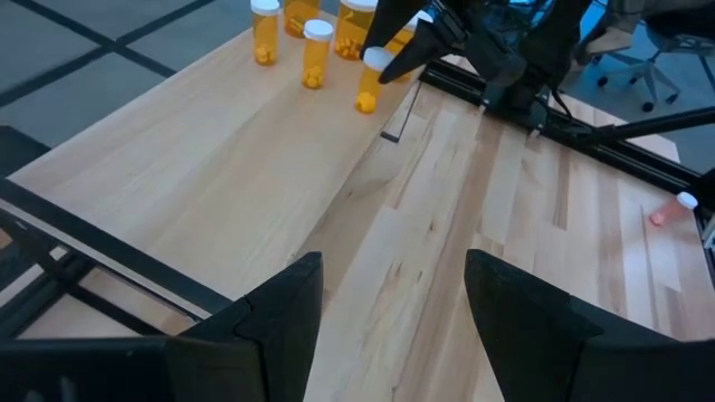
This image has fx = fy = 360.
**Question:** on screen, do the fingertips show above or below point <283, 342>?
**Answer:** Above

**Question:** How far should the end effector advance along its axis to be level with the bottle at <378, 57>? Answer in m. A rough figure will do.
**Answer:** Around 0.25 meters

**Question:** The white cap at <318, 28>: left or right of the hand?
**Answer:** Left

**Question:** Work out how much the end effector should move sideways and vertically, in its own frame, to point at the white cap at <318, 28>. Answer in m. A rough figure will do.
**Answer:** Left 0.05 meters, up 0.09 meters

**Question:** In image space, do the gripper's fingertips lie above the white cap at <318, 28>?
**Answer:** No

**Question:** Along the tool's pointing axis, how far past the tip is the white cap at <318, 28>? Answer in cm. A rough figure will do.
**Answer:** Around 27 centimeters

